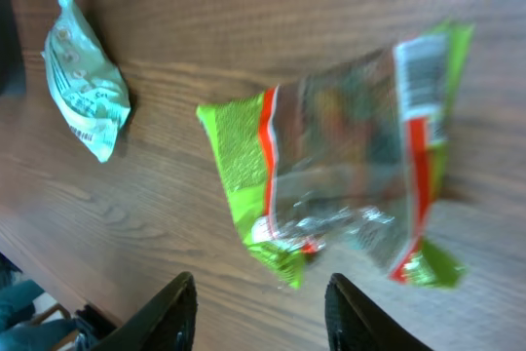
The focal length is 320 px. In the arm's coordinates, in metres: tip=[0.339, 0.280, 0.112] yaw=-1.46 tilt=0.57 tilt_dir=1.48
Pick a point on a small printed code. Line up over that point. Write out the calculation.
Small printed code: at (85, 136)
Going straight down, the gripper lands at: (365, 179)
Error right in the picture ≈ -0.240 m
Error up in the picture ≈ 0.006 m
Picture right, in the arm's axes = (cos(yaw), sin(yaw)) = (cos(-1.46), sin(-1.46)) = (0.111, -0.994)
Picture up, in the arm's axes = (-sin(yaw), cos(yaw)) = (0.994, 0.111)
Move = error right × picture right + error up × picture up = -0.240 × (0.111, -0.994) + 0.006 × (0.994, 0.111) = (-0.021, 0.239) m
New position = tip + move = (0.339, 0.280) + (-0.021, 0.239) = (0.318, 0.519) m
Length of the move = √((-0.021)² + 0.239²) = 0.240 m
Already lined up (within 0.02 m)? 0.240 ≥ 0.02, so no
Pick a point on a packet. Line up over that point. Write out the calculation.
Packet: at (85, 82)
Going straight down, the gripper lands at: (365, 179)
Error right in the picture ≈ -0.225 m
Error up in the picture ≈ 0.053 m
Picture right, in the arm's axes = (cos(yaw), sin(yaw)) = (cos(-1.46), sin(-1.46)) = (0.111, -0.994)
Picture up, in the arm's axes = (-sin(yaw), cos(yaw)) = (0.994, 0.111)
Move = error right × picture right + error up × picture up = -0.225 × (0.111, -0.994) + 0.053 × (0.994, 0.111) = (0.028, 0.230) m
New position = tip + move = (0.339, 0.280) + (0.028, 0.230) = (0.367, 0.510) m
Length of the move = √(0.028² + 0.230²) = 0.232 m
Already lined up (within 0.02 m)? 0.232 ≥ 0.02, so no
